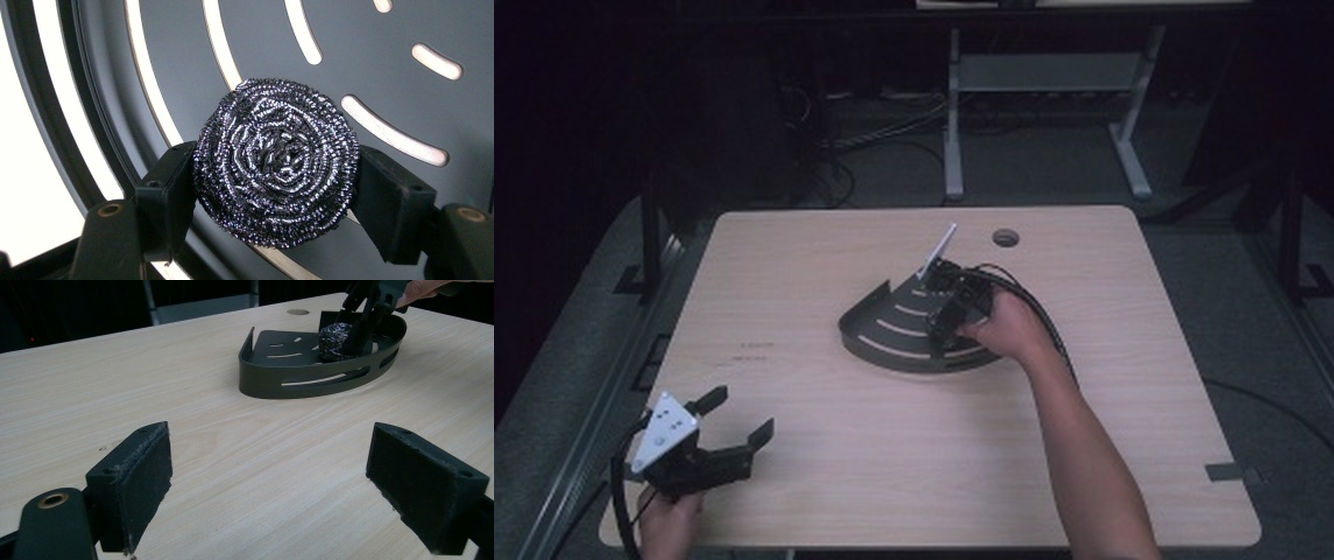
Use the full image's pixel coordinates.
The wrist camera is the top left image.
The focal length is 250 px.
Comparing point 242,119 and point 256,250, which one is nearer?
point 242,119

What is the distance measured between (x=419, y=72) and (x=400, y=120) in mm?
24

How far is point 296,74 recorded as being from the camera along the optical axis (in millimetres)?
122

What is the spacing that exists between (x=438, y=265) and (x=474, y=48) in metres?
0.107

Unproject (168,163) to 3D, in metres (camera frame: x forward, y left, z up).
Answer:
(0.079, 0.024, -0.007)

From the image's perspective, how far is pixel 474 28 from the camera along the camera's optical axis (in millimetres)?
114

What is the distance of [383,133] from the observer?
0.390ft

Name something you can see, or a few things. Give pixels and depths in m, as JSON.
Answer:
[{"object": "steel wool scourer", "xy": [275, 169], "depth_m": 0.071}]

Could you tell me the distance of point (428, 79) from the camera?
4.60 inches

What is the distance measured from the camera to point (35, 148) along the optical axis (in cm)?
13.6

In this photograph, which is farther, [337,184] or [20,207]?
[20,207]

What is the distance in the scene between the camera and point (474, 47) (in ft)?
0.376

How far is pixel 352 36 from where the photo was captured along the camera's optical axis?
11.9 cm

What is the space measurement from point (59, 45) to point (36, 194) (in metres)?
0.081

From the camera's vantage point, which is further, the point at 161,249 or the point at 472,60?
the point at 472,60

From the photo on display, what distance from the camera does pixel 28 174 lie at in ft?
0.449

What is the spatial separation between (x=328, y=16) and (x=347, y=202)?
9.1 centimetres

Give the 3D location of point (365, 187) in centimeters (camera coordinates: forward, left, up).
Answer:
(8.0, -3.8, -1.5)
